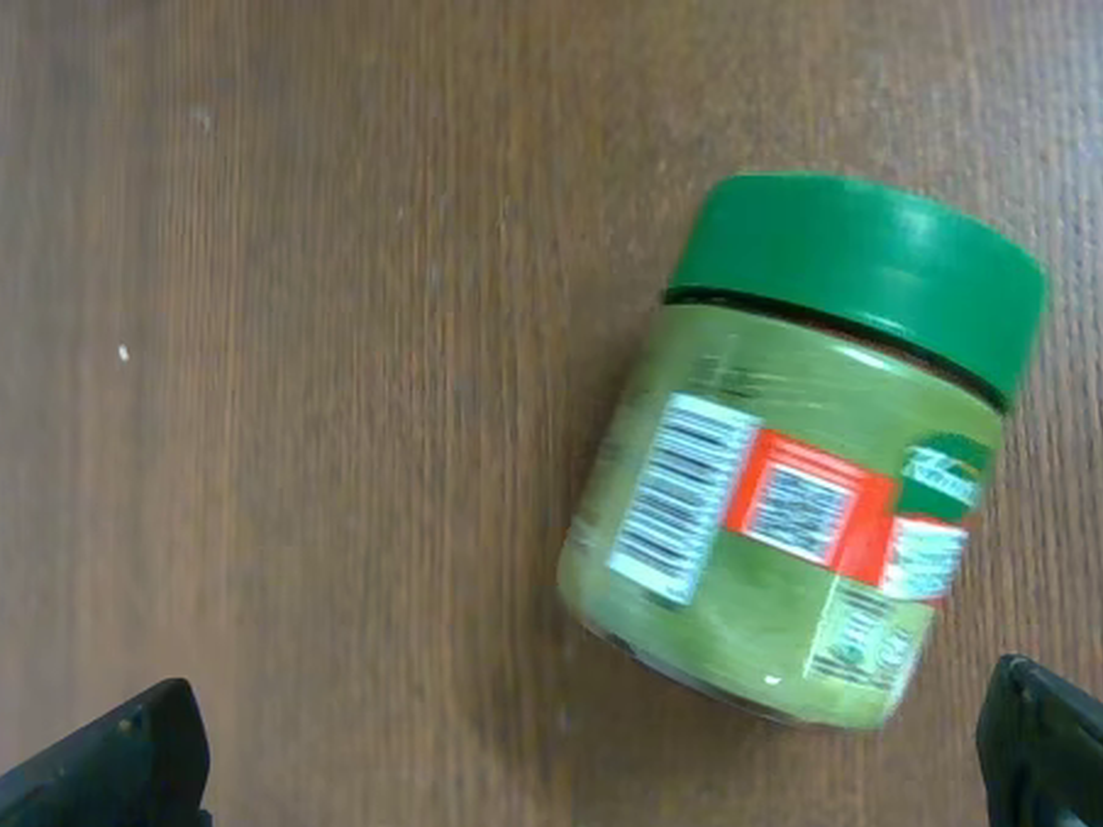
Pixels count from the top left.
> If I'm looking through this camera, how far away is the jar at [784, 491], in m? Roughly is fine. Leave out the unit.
0.12
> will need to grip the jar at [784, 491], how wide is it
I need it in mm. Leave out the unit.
62
